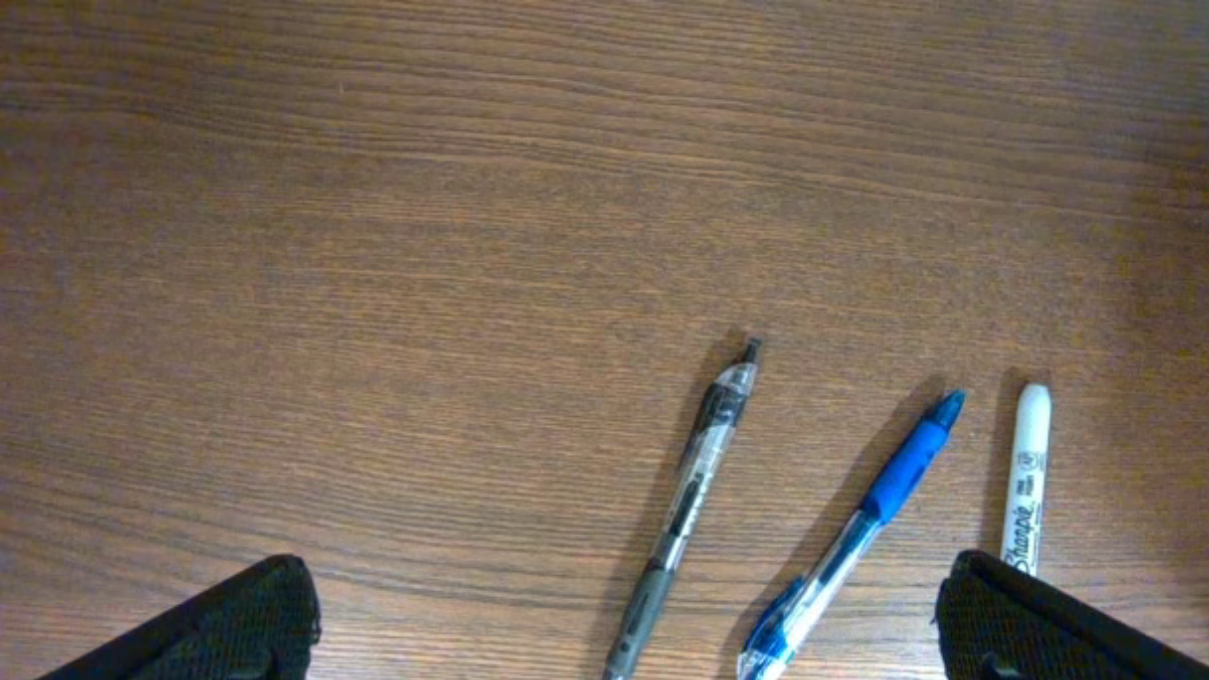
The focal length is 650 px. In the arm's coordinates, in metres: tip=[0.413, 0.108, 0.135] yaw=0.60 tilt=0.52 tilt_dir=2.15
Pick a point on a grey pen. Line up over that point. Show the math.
Grey pen: at (685, 506)
Where the gripper would land: (628, 474)
Gap right in the picture ≈ 0.020 m
Gap up in the picture ≈ -0.010 m
Picture right, in the arm's axes = (cos(yaw), sin(yaw)) = (cos(0.60), sin(0.60)) = (0.825, 0.565)
Picture up, in the arm's axes = (-sin(yaw), cos(yaw)) = (-0.565, 0.825)
Move = gap right × picture right + gap up × picture up = 0.020 × (0.825, 0.565) + (-0.010) × (-0.565, 0.825) = (0.022, 0.003) m
Goal = tip + move = (0.413, 0.108) + (0.022, 0.003) = (0.435, 0.111) m
Length of the move = √(0.022² + 0.003²) = 0.022 m
Lined up before moving (within 0.02 m)? 0.022 ≥ 0.02, so no
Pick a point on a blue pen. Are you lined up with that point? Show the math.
Blue pen: at (856, 537)
Where the gripper would land: (628, 474)
Gap right in the picture ≈ 0.082 m
Gap up in the picture ≈ -0.021 m
Picture right, in the arm's axes = (cos(yaw), sin(yaw)) = (cos(0.60), sin(0.60)) = (0.825, 0.565)
Picture up, in the arm's axes = (-sin(yaw), cos(yaw)) = (-0.565, 0.825)
Move = gap right × picture right + gap up × picture up = 0.082 × (0.825, 0.565) + (-0.021) × (-0.565, 0.825) = (0.080, 0.029) m
Goal = tip + move = (0.413, 0.108) + (0.080, 0.029) = (0.493, 0.137) m
Length of the move = √(0.080² + 0.029²) = 0.085 m
Lined up (within 0.02 m)? 0.085 ≥ 0.02, so no
